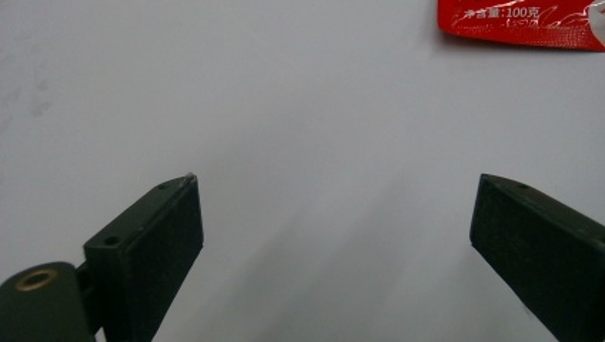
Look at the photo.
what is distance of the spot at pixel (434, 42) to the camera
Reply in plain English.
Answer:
The depth of the spot at pixel (434, 42) is 18.3 cm.
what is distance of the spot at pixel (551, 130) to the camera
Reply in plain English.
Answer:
The depth of the spot at pixel (551, 130) is 14.5 cm.
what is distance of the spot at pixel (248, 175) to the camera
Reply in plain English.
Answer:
The depth of the spot at pixel (248, 175) is 15.4 cm.
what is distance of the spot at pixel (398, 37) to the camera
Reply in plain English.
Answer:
The depth of the spot at pixel (398, 37) is 18.9 cm.
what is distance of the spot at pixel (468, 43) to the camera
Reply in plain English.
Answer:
The depth of the spot at pixel (468, 43) is 17.9 cm.
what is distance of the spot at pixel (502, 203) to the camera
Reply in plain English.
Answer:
The depth of the spot at pixel (502, 203) is 8.2 cm.
